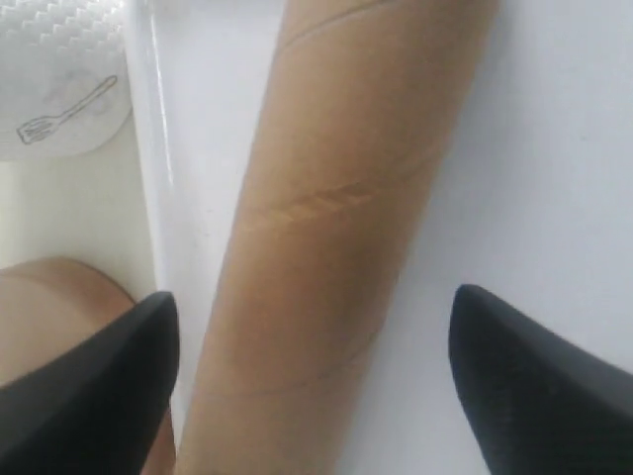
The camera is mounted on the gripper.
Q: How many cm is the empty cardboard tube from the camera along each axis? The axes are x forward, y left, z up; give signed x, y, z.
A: (11.2, -0.5, -0.3)
